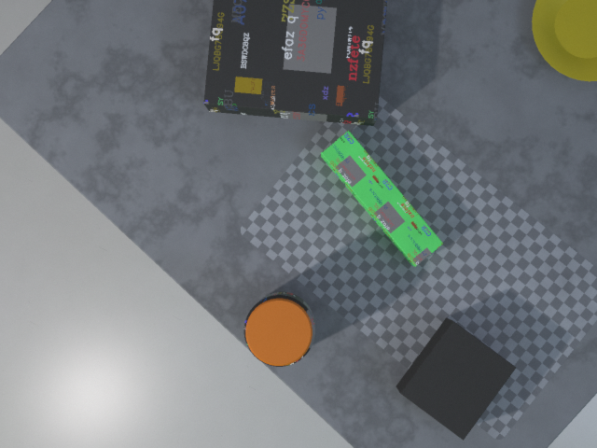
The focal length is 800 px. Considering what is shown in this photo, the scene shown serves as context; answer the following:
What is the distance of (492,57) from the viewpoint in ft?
3.46

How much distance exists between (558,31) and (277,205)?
0.43m

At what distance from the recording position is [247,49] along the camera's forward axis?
3.280 feet

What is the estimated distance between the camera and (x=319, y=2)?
39.40 inches

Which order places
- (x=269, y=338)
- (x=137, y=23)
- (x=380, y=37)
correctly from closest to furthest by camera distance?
1. (x=269, y=338)
2. (x=380, y=37)
3. (x=137, y=23)

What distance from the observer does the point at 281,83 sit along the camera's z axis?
1.00 metres

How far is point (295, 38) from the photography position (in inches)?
39.35

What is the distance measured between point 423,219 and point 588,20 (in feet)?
1.13

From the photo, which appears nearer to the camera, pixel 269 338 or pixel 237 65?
pixel 269 338

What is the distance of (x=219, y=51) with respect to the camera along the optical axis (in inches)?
39.38

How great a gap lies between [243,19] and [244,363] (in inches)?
38.50

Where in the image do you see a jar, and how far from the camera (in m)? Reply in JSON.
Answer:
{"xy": [280, 329], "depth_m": 0.937}

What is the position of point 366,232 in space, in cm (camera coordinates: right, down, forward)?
(8.8, 1.2, 104.8)

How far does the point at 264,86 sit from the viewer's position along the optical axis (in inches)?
39.29

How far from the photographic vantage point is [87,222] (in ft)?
5.95

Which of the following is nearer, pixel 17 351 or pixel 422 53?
pixel 422 53

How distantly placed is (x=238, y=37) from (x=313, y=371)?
0.43m

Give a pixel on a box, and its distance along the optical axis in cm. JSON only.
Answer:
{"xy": [381, 199], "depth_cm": 101.4}

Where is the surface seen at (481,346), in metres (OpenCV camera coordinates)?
(0.225, 0.151, 0.988)
